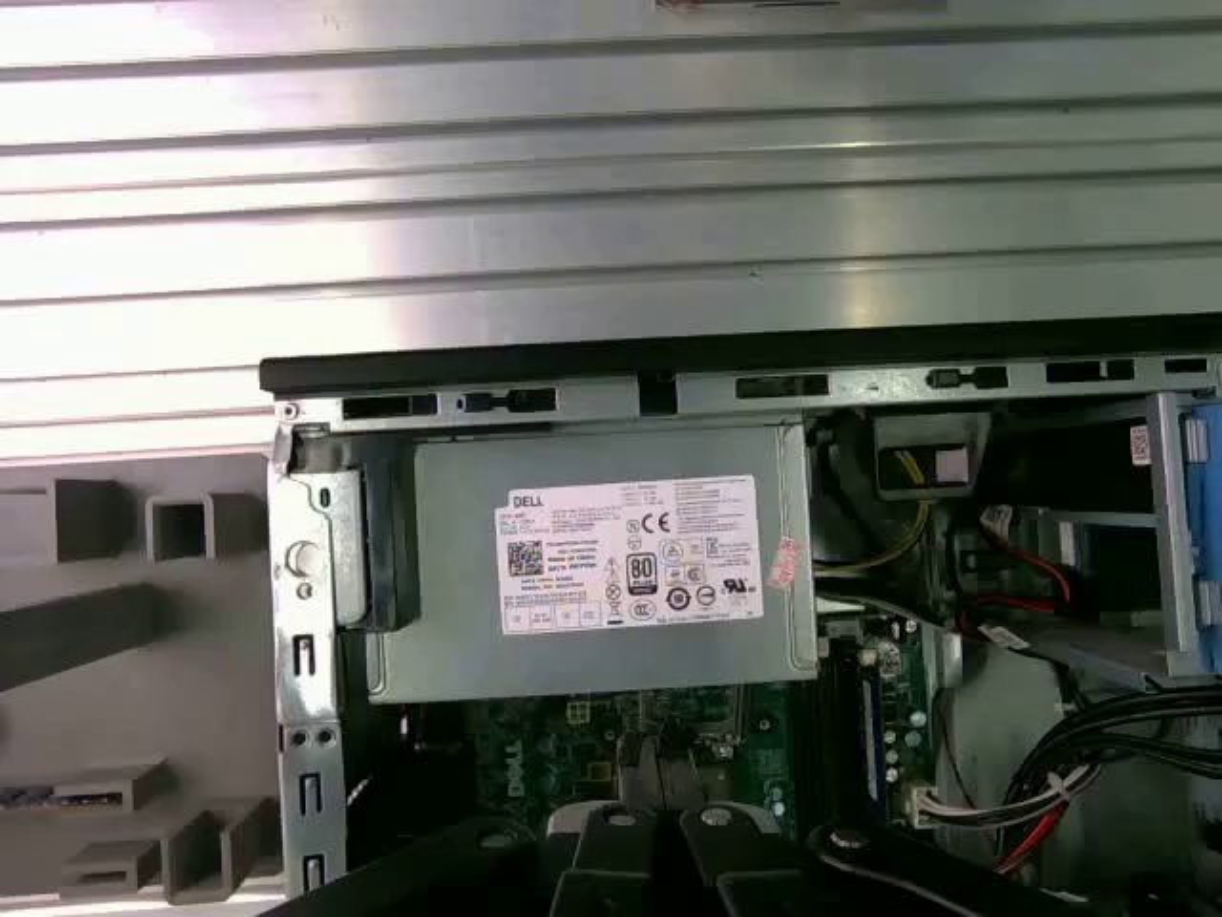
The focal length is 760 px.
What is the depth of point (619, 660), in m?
0.22
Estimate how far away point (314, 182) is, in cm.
38.6
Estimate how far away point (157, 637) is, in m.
0.37
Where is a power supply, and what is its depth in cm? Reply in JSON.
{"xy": [594, 554], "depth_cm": 22.4}
